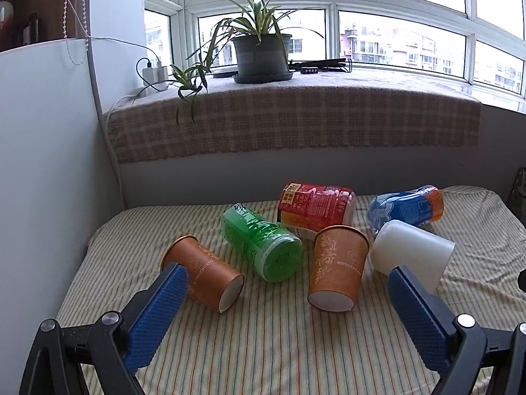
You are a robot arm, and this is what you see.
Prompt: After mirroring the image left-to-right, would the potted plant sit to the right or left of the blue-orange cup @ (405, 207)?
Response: right

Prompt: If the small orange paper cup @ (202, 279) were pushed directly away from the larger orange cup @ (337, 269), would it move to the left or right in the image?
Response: left

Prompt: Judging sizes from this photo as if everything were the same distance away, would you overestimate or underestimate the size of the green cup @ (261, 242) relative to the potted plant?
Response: overestimate

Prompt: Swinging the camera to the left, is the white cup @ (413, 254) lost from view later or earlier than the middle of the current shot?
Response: earlier

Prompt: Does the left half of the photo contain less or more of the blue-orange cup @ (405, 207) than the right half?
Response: less

